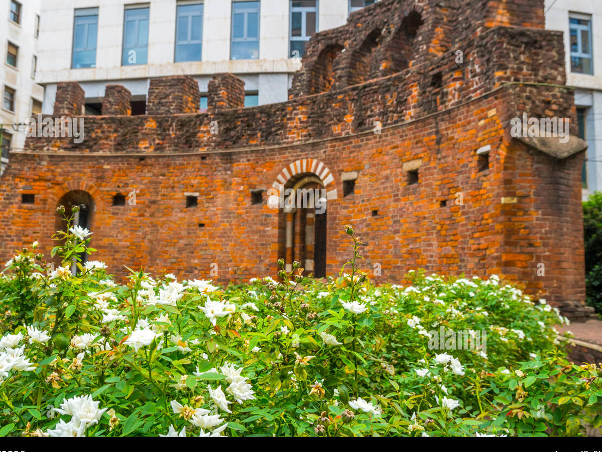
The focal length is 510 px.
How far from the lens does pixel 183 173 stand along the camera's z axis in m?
15.3

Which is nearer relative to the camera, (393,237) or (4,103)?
(393,237)

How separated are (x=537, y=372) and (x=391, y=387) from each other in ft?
3.69

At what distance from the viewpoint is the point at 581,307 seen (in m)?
9.47

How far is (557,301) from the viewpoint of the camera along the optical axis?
9.19 meters

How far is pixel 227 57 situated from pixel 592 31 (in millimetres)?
15527

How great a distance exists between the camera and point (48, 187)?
52.2 ft

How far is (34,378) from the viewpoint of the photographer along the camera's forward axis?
89.8 inches

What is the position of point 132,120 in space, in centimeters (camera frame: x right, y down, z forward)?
(-523, -325, 1585)

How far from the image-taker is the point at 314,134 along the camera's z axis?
44.6 feet

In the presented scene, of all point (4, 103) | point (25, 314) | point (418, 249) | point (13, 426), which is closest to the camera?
point (13, 426)

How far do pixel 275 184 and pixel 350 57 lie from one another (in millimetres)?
3898

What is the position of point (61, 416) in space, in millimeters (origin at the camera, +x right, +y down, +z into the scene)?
(-994, 792, 2130)

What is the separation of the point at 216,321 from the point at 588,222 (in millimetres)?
12546

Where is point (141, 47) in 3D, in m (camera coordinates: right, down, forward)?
(-7.17, -8.00, 23.01)

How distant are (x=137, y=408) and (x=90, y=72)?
24.1 metres

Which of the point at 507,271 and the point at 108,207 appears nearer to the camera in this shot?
the point at 507,271

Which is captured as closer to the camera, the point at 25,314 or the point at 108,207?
the point at 25,314

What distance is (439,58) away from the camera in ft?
35.9

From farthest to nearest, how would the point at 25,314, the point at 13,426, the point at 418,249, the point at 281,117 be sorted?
the point at 281,117 → the point at 418,249 → the point at 25,314 → the point at 13,426

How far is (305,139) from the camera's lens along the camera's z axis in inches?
540

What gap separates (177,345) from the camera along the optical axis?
6.80ft

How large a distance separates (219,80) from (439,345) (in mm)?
12409
